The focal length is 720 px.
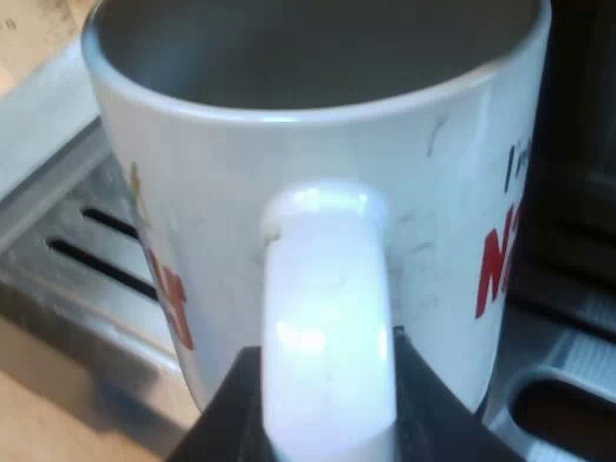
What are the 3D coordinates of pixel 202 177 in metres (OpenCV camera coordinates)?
(-0.016, -0.008, 0.112)

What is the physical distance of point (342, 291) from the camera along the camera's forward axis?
9.5cm

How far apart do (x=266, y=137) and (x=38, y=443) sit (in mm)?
199

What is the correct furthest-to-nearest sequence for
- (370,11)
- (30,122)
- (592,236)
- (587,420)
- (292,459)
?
(30,122)
(592,236)
(587,420)
(370,11)
(292,459)

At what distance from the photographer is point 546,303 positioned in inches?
7.80

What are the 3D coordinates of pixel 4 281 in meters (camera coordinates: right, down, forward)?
(-0.098, 0.016, 0.235)

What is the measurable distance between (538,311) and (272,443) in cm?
12.8

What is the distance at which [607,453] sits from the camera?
17.7cm

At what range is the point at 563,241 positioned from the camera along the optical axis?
8.26 inches

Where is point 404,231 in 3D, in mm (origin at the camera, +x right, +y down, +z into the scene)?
(16, 0, 121)

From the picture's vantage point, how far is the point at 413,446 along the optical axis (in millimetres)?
83

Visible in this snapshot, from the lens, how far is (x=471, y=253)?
0.437 ft

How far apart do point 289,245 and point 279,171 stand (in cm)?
1.2

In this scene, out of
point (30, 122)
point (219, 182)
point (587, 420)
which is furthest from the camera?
point (30, 122)

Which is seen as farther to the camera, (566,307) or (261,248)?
(566,307)

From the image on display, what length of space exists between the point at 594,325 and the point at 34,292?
166 mm

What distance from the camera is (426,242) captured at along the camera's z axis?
124mm

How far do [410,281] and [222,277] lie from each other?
0.033 meters

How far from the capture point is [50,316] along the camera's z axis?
224 mm

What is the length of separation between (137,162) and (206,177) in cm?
1.6

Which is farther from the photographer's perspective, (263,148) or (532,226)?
(532,226)

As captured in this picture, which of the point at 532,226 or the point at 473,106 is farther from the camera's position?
the point at 532,226

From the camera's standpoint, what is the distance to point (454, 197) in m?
0.122
